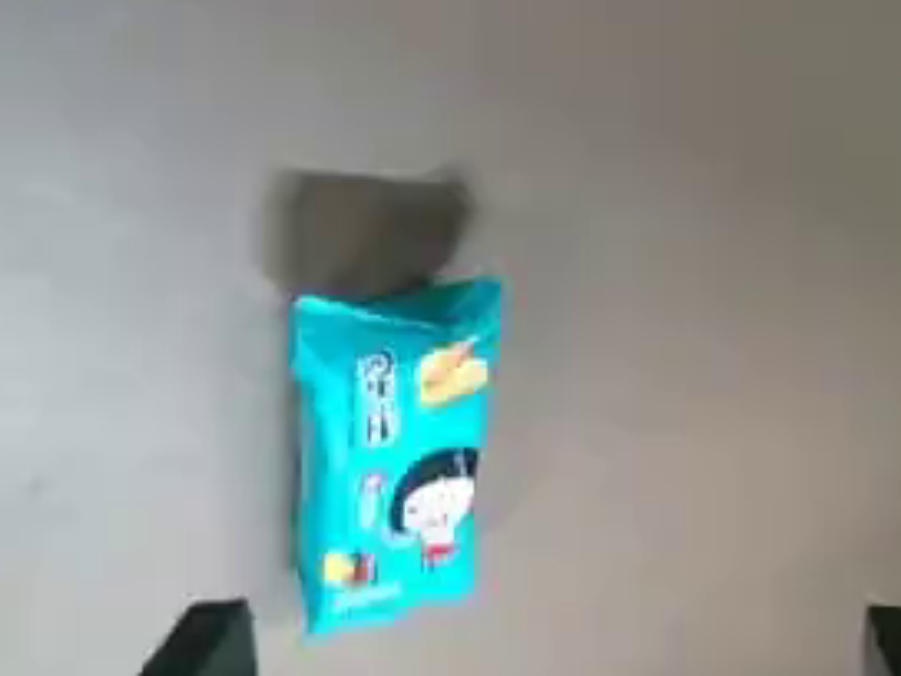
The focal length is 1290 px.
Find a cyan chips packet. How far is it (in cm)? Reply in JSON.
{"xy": [392, 372], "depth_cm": 32.3}
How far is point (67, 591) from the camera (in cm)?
35.0
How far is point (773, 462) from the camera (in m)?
0.48
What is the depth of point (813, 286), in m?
0.44
